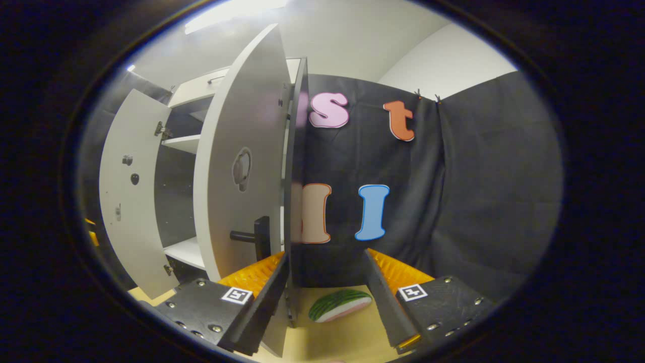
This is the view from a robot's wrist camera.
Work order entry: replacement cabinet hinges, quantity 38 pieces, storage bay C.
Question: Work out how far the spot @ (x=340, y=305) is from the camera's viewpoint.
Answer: The camera is separated from the spot @ (x=340, y=305) by 20.2 inches.

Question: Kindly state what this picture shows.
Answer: The picture shows a wide-angle view of a gripper in front of an open white cabinet, with colourful letter shapes on a dark fabric backdrop.

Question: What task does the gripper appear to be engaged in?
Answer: Opening or closing a cabinet door.

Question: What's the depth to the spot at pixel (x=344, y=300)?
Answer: Relative to the camera, the spot at pixel (x=344, y=300) sits at a depth of 21.3 inches.

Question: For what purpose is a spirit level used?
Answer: A spirit level is used to check whether a surface is horizontal or vertical.

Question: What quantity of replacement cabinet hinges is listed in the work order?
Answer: The work order lists 38 pieces.

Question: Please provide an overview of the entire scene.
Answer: A two-fingered gripper with orange and black parts reaches toward a white cabinet whose doors stand open, showing shelves inside. Behind it hangs dark fabric decorated with colourful letter shapes. A green and pale object lies on the light yellowish surface below.

